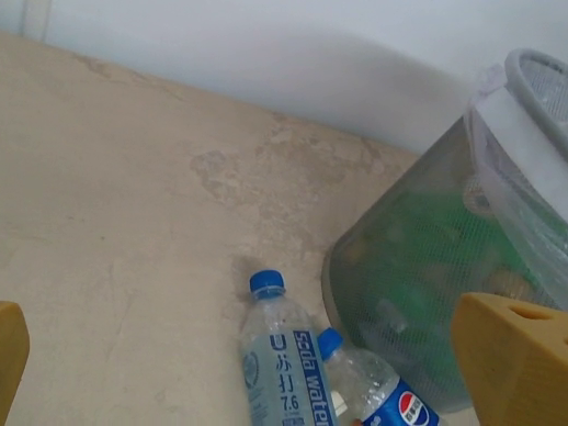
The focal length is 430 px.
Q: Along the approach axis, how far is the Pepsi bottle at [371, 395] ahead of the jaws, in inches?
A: Only counting the approach direction, the Pepsi bottle at [371, 395] is forward of the fingertip plane by 6.6 in.
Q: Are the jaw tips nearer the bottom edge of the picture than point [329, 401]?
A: No.
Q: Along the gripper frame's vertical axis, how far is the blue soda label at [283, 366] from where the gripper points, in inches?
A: The gripper's vertical error to the blue soda label at [283, 366], expressed in its own frame, is 8.6 in down.
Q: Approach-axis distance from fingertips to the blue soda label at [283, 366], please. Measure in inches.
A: The blue soda label at [283, 366] lies ahead of the gripper tips, along the gripper axis, by 6.3 in.
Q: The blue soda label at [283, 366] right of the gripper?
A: yes
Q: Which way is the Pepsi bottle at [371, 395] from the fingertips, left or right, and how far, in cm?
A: The lateral shift required before the jaws line up with the Pepsi bottle at [371, 395] is 11.7 cm right.
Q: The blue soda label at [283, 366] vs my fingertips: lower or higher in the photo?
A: In the photo, the blue soda label at [283, 366] appears lower than the fingertips.
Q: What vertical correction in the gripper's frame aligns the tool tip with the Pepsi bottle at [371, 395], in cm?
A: In the end effector's frame, the vertical correction needed to align with the Pepsi bottle at [371, 395] is 26.7 cm down.
